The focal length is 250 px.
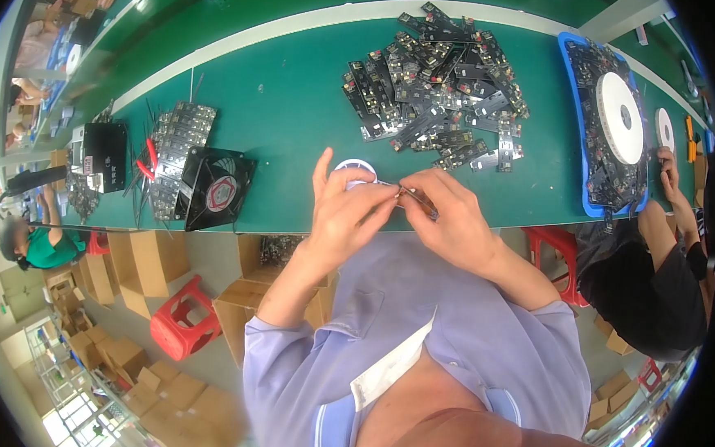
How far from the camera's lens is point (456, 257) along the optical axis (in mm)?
269

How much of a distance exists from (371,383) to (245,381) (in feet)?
0.659

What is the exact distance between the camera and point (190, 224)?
0.299 meters

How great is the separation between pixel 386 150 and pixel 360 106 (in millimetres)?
74

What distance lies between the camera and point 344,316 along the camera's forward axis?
337mm

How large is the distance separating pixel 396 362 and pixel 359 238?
154mm

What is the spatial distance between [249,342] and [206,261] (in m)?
1.288

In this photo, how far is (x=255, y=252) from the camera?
1.105 meters

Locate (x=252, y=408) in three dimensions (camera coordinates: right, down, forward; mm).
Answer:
(-126, 237, 234)

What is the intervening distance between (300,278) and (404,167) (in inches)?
8.51

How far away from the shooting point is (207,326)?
1.305 metres

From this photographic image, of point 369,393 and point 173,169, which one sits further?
point 173,169

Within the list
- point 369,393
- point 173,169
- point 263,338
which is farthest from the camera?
point 173,169

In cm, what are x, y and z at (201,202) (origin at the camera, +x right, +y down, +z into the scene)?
(-22.5, -2.8, 31.4)

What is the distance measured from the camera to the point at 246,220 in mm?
418

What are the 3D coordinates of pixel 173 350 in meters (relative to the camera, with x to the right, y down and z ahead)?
(-1.038, 0.758, 1.026)

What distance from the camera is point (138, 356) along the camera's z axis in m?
1.674

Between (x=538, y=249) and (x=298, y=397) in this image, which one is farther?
(x=538, y=249)

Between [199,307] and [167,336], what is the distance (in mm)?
736

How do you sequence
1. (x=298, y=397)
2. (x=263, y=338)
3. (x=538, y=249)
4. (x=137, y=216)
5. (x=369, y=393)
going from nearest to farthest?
(x=369, y=393) → (x=298, y=397) → (x=263, y=338) → (x=137, y=216) → (x=538, y=249)

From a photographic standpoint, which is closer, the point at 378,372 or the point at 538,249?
the point at 378,372

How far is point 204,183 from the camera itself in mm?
316

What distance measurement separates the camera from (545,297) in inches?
11.44
